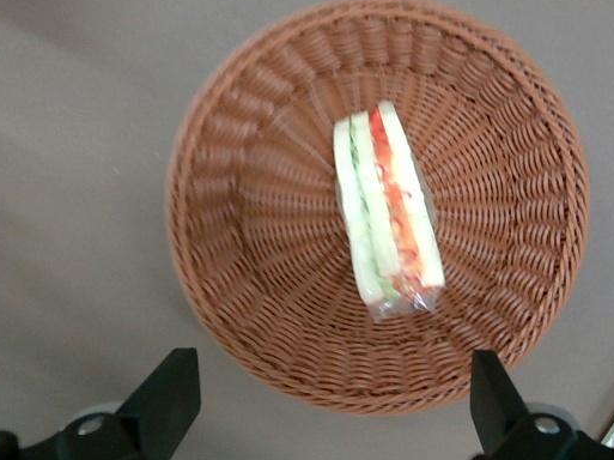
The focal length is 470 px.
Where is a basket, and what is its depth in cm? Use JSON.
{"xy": [259, 243], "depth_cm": 36.4}
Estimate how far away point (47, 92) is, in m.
0.36
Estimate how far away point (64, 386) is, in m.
0.39
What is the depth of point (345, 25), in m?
0.31
